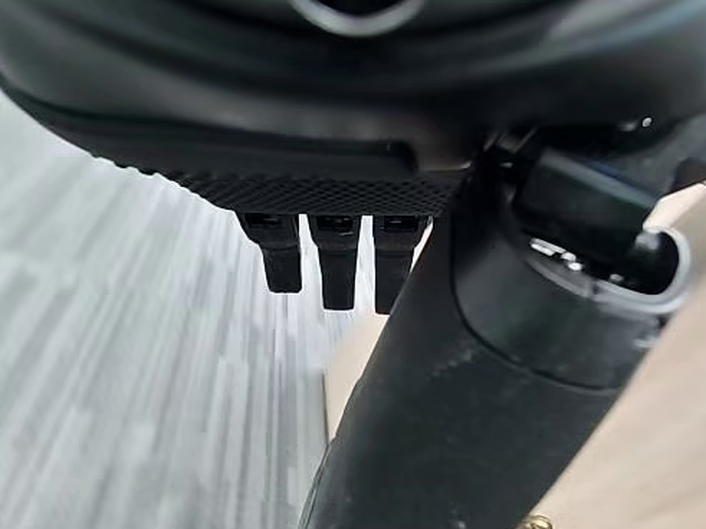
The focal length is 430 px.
Which is nearest the camera out of the point at (646, 442) and the point at (403, 368)? Reply in plain English.

The closer one is the point at (403, 368).

What is the distance between the camera and the point at (447, 122)? Round it. Reply in plain English.

Around 5 centimetres.

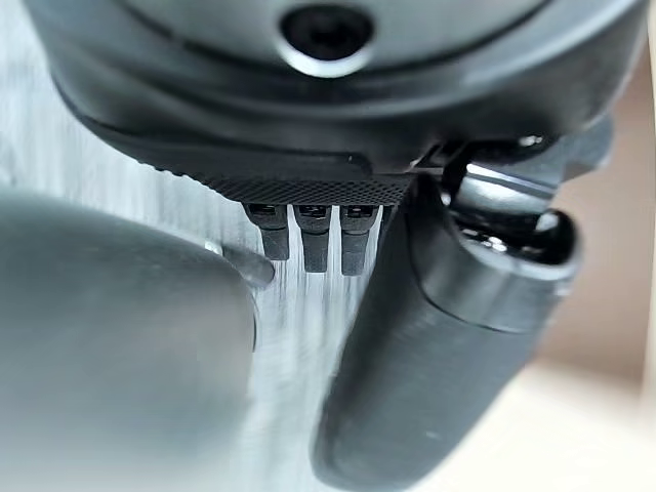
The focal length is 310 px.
Which is nearest the camera out of the point at (177, 65) and the point at (367, 376)? Reply in plain English.

The closer one is the point at (177, 65).

What is the distance between the camera and the point at (210, 93)? Round it. Reply in plain English.

Around 5 centimetres.

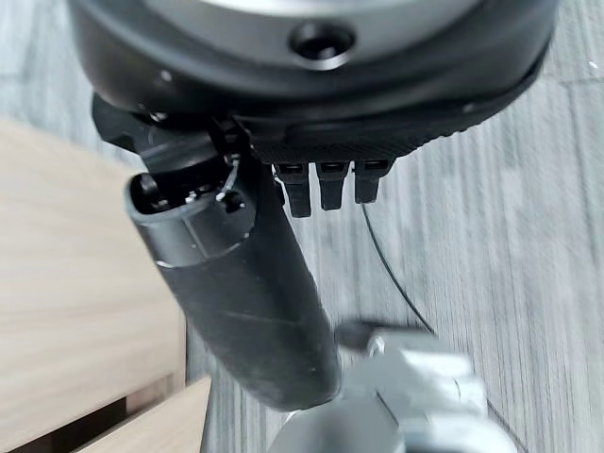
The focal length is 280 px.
Which is nearest the camera out of the point at (545, 79) and the point at (235, 242)? Reply in plain English.

The closer one is the point at (235, 242).

What is the distance between the camera and the point at (563, 49)? Round it. Reply in plain English.

Around 56 centimetres.

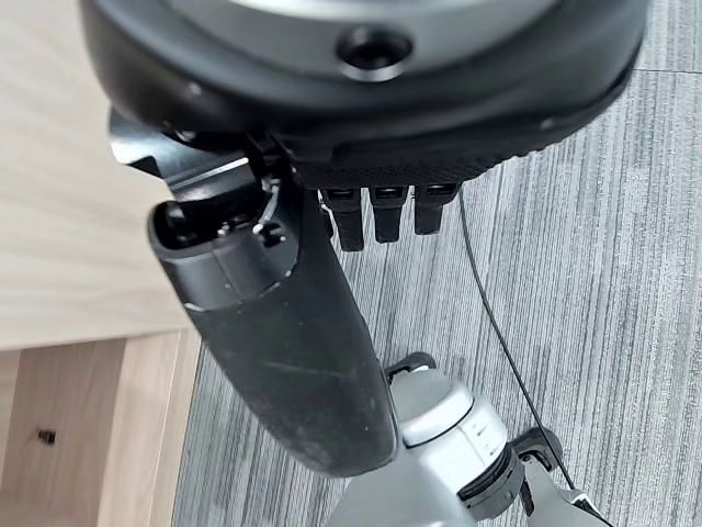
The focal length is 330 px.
Which is nearest the camera out of the point at (409, 344) and the point at (188, 127)? Reply in plain English.

The closer one is the point at (188, 127).

What is the distance between the camera and the point at (171, 355)? Round it. Reply in plain English.

Around 57 centimetres.

